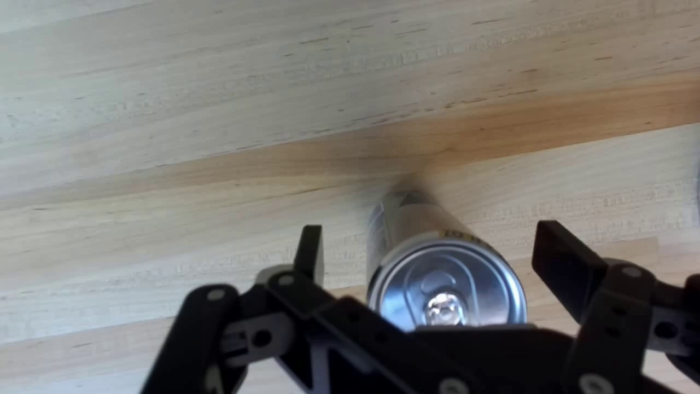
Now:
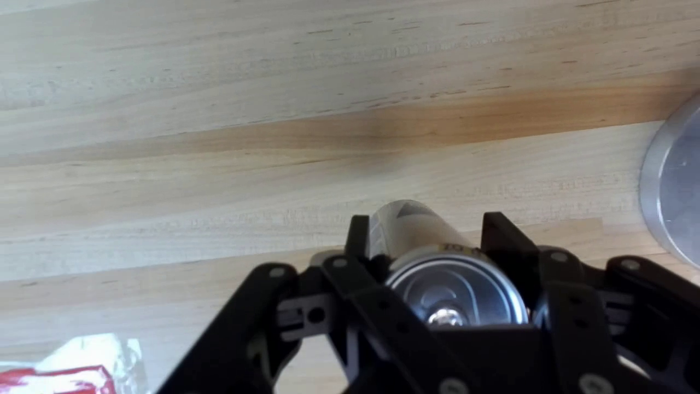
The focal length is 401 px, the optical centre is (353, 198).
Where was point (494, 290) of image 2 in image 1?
moved
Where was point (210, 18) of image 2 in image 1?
[189, 34]
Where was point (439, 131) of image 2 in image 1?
[458, 146]
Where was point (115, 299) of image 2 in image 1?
[88, 364]
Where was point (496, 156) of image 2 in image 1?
[526, 171]
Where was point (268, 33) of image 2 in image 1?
[255, 47]
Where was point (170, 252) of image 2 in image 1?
[151, 305]
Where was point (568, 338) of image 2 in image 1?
on the gripper
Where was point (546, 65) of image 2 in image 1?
[576, 64]
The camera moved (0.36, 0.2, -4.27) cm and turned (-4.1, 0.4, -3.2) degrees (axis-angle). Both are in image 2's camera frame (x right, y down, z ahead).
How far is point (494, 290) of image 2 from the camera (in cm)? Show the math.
Match in image 1: it moved, so can't triangulate
Depth ≈ 13.4 cm
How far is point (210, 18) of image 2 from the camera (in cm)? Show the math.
Match in image 1: (189, 34)
Lens distortion: small
Without the rotation = (189, 34) rotated by (4.1, -0.4, 3.2) degrees = (191, -11)
Disparity in y = -11 - 18 = -29 px
Pixels from centre = -11 - 198 = -209 px
Depth = (focal length · move down - pixels from centre · move ahead) / disparity = (401 · 0.2 - (-209) · (-4.27)) / (-29) = (80.2 - 892.43) / (-29) = -812.23 / (-29) = 28.0 cm
